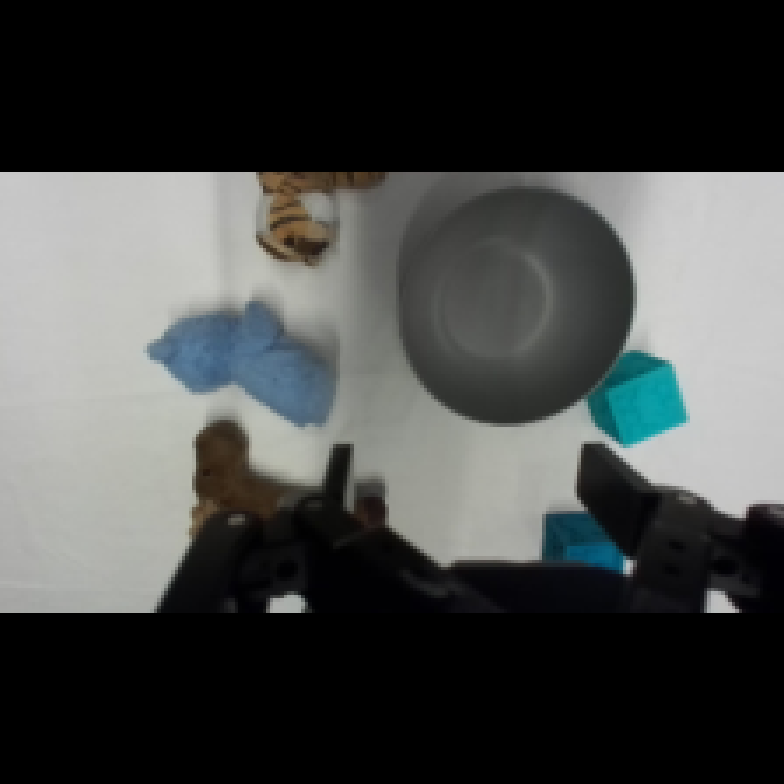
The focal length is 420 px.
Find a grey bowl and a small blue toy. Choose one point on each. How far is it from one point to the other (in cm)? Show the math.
Grey bowl: pixel (519, 302), depth ≈ 36.6 cm
Small blue toy: pixel (642, 397), depth ≈ 34.8 cm
Offset across the image ≈ 12.6 cm
Depth offset = 36.6 − 34.8 = 1.8 cm
Total distance = √(offset across the image² + depth offset²) = √(12.6² + 1.8²) = 12.7 cm
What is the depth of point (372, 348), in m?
0.38
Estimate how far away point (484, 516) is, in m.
0.43
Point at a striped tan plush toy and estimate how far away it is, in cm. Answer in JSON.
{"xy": [299, 208], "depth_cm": 30.0}
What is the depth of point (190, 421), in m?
0.40
